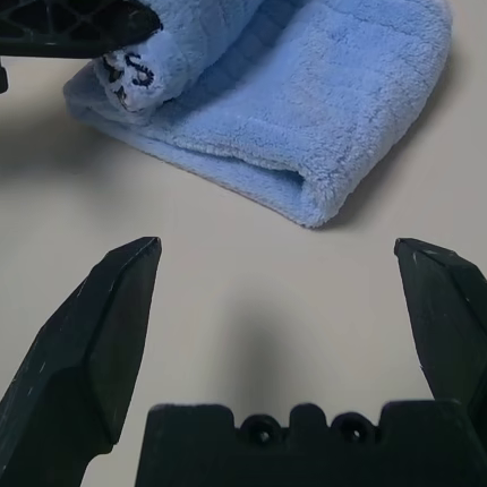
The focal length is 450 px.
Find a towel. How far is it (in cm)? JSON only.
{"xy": [284, 74], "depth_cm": 21.4}
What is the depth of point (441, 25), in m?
0.196
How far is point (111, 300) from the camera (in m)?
0.091
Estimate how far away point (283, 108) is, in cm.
20.1
